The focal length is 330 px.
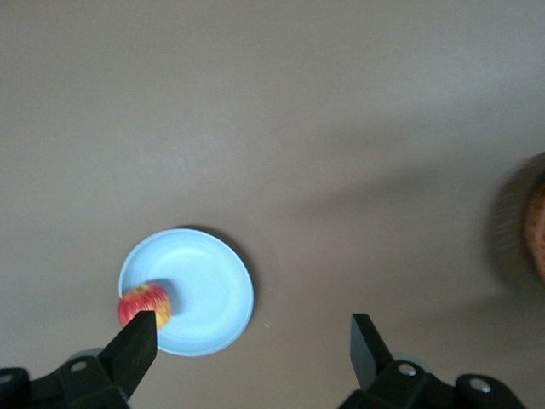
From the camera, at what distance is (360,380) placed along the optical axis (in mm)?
136

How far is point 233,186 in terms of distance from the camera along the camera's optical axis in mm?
483

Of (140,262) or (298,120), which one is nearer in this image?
(298,120)

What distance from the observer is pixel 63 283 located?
52.1 cm

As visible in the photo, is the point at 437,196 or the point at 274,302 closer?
the point at 437,196

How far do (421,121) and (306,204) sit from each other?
19.7 centimetres

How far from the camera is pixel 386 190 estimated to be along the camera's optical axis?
47.7 cm

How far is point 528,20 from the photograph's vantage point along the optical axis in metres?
0.432

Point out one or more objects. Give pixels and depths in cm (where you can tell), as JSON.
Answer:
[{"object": "red-and-yellow apple", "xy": [145, 305]}, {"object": "light blue plate", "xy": [200, 285], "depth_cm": 50.8}]

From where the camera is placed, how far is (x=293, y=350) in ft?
1.727

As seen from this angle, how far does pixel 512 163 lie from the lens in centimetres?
46.4

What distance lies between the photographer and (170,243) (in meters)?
0.495

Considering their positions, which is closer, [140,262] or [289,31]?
[289,31]

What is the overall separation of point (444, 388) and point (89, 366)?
112 millimetres

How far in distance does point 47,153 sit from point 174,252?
0.237 metres

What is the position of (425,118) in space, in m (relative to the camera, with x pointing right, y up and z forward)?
(0.209, 0.125, 0.457)

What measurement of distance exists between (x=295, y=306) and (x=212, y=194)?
214 mm

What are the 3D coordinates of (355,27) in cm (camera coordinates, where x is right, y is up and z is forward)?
(10.8, 24.2, 44.1)
